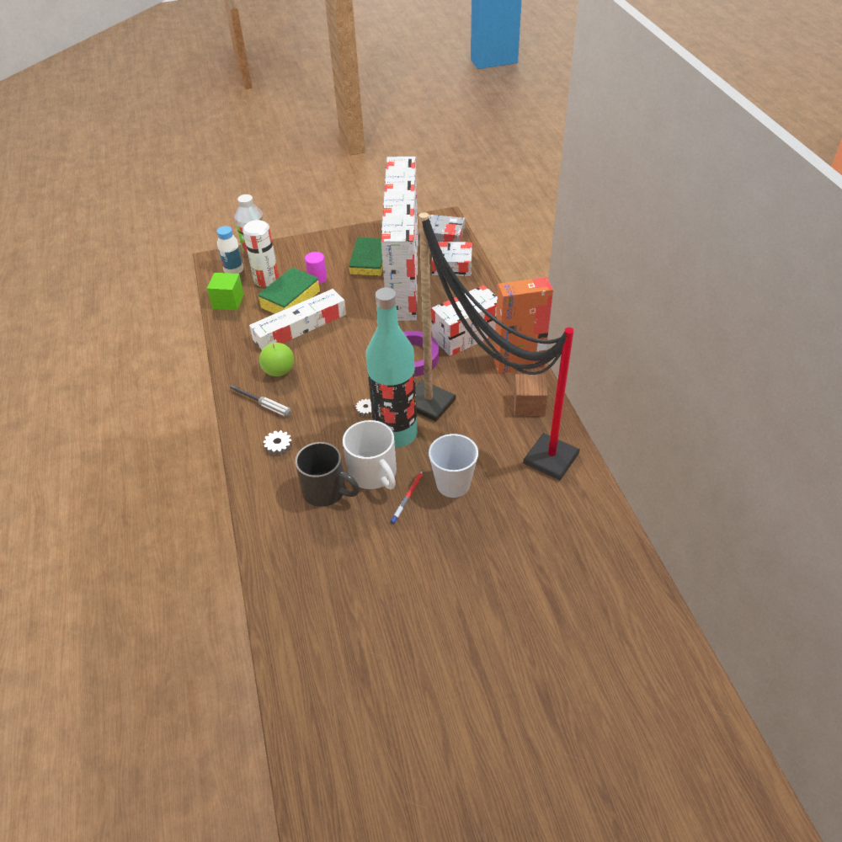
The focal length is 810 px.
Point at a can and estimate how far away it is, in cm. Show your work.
Position in the image: (260, 253)
Edges: (254, 221), (267, 286)
Span in the image = √((267 - 254)² + (286 - 221)²) = 66 px
True span ≈ 13.8 cm
Depth = focal length × true span / span in the image = 810 × 13.8 / 66 = 169.4 cm
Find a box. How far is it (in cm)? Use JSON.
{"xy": [456, 257], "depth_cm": 168.7}
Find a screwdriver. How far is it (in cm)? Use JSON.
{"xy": [266, 402], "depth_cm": 143.9}
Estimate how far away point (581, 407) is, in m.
2.111
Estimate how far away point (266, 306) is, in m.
1.630
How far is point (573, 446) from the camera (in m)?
1.351
